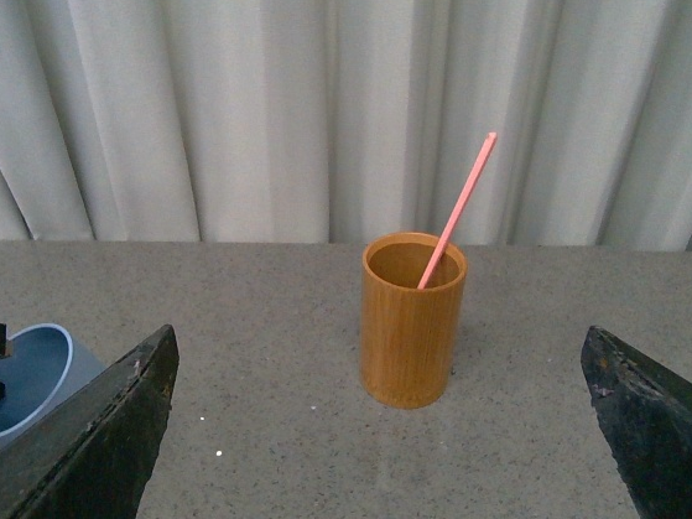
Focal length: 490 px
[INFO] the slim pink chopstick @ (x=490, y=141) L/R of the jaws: right
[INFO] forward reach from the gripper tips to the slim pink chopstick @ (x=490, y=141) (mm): 296
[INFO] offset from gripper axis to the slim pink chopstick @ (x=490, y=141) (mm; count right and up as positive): (118, -66)
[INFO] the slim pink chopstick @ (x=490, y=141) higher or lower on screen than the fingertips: higher
